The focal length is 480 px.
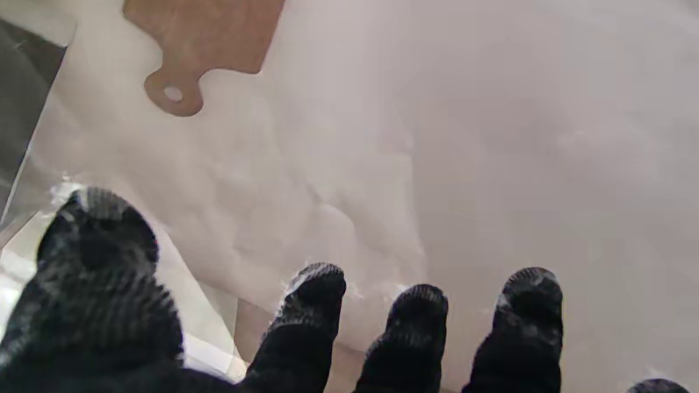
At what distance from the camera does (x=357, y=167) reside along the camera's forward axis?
505 millimetres

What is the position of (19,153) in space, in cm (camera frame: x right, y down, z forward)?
(-37.2, -4.9, 54.0)

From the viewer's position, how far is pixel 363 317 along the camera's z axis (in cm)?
53.7

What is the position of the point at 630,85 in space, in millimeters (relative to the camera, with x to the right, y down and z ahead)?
(274, -108, 461)

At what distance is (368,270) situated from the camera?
1.725ft

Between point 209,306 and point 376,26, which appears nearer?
point 376,26

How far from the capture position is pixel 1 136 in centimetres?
53.9

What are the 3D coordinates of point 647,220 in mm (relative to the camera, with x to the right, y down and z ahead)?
(306, 24, 488)

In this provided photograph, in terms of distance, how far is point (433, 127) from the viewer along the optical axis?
0.489 metres

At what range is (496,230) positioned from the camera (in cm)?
50.5

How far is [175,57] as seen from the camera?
1.655ft

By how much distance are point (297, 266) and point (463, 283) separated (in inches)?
7.14

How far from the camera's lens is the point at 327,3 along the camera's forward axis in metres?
0.474

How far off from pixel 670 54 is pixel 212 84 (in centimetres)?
45.7

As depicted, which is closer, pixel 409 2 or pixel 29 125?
pixel 409 2

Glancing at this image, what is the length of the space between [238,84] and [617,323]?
477 millimetres

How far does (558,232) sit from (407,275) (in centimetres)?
16.4

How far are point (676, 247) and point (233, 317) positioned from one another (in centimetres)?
48.0

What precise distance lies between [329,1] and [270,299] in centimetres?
32.5

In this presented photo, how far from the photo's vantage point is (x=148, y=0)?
19.50 inches
